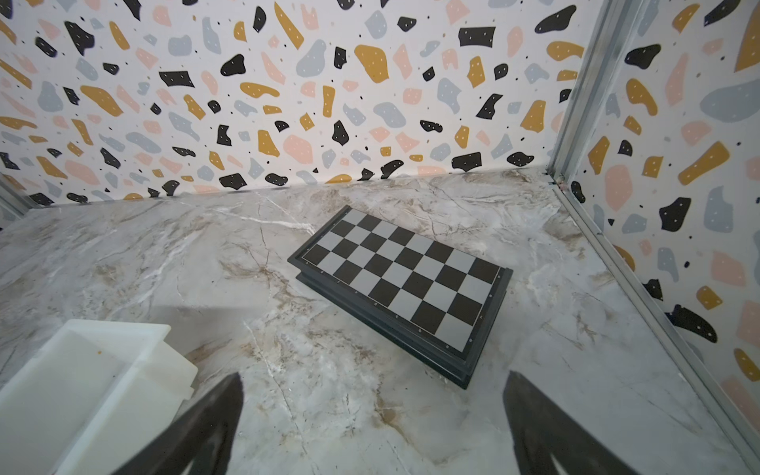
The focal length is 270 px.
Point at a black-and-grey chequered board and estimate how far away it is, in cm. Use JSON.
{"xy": [434, 284], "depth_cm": 29.9}
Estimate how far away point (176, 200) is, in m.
0.565
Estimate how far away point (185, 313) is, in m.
0.361
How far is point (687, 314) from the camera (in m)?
0.306
